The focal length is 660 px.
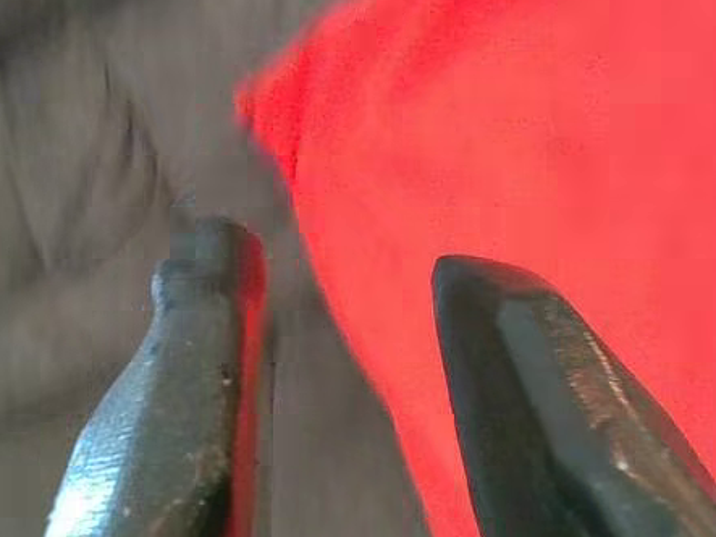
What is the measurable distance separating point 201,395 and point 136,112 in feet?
1.697

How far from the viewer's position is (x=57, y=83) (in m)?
0.516

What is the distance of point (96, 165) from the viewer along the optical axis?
54.4cm

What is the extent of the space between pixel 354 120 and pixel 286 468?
0.264 metres

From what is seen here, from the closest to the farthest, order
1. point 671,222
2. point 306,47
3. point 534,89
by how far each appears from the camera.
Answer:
1. point 671,222
2. point 534,89
3. point 306,47

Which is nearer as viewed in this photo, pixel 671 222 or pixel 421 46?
pixel 671 222

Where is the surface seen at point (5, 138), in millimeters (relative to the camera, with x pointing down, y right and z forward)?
(-111, -300, 528)

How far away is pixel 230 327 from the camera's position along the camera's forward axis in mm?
68

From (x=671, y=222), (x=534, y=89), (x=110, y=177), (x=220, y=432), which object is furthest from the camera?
(x=110, y=177)

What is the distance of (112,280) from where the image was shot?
0.587 meters

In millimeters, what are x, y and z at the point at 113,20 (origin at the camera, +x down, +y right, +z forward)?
(-197, -194, 495)

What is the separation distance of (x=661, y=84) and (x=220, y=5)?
12.11 inches

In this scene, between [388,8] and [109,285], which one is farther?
[109,285]

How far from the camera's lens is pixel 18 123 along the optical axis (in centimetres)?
52.5

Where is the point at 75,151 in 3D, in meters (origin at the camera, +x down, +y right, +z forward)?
(-0.100, -0.242, 0.537)

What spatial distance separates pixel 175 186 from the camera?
0.559m

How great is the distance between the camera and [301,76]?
0.489 m

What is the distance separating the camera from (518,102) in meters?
0.407

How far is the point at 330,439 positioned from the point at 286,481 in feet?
0.147

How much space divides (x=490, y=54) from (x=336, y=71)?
11.4 cm

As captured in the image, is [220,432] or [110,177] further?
[110,177]

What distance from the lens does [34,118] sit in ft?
1.719

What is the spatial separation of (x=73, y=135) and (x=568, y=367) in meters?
0.547
